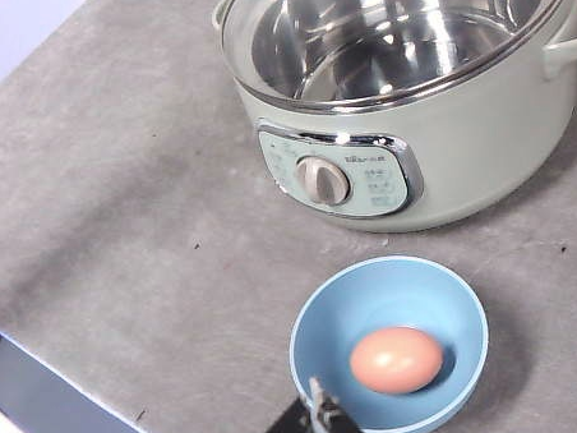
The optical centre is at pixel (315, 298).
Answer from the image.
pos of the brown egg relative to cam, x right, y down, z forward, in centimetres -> (5.1, 3.6, 34.8)
